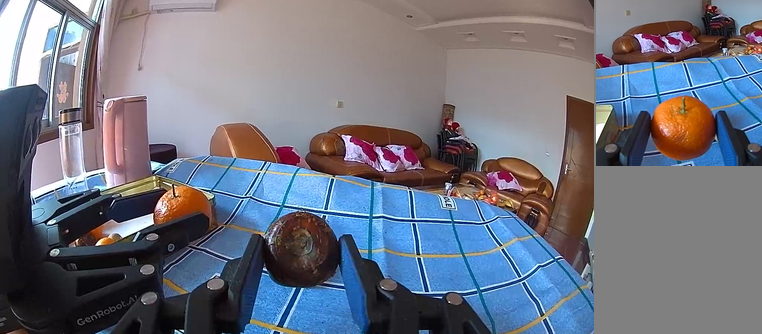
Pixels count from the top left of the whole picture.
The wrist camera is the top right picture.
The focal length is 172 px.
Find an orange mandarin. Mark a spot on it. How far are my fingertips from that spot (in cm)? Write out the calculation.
Where the fingertips would meet: pixel (681, 116), depth ≈ 13.1 cm
Orange mandarin: pixel (683, 128), depth ≈ 10.1 cm
Forward = object depth − fingertip depth = 10.1 − 13.1 = -3.0 cm
Right of the fingertips ≈ 0.1 cm
Down from the fingertips ≈ -0.1 cm
Total distance = √(forward² + right² + down²) = √((-3.0)² + 0.1² + (-0.1)²) = 3.0 cm
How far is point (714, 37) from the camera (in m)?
3.550
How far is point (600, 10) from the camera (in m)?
2.323
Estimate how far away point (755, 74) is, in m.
0.416
